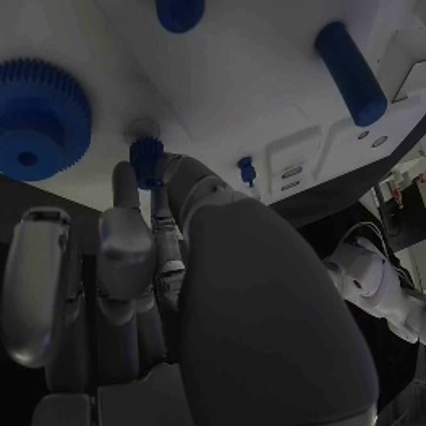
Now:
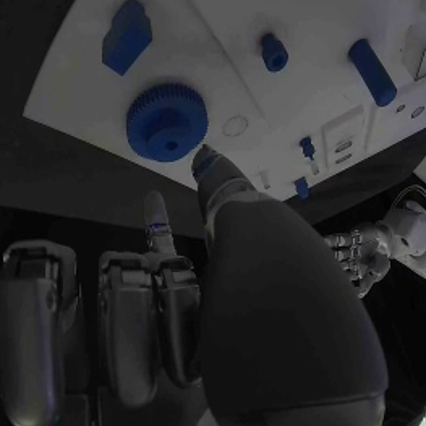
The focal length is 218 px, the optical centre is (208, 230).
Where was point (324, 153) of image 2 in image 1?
[268, 178]
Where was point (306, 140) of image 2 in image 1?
[246, 160]
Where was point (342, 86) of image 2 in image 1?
[300, 93]
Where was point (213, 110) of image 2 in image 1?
[105, 109]
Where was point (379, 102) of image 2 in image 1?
[358, 120]
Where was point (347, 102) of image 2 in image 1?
[301, 119]
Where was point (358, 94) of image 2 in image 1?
[317, 110]
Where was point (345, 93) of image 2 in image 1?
[301, 106]
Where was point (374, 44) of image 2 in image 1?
[357, 37]
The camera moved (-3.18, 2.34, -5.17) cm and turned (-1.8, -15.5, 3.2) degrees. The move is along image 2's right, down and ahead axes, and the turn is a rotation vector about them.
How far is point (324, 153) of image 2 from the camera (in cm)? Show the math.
In image 1: (268, 178)
Lens distortion: too large to triangulate
Depth by eye ≈ 26.3 cm
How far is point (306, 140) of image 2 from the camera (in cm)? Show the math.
In image 1: (246, 160)
Lens distortion: too large to triangulate
Depth by eye ≈ 22.5 cm
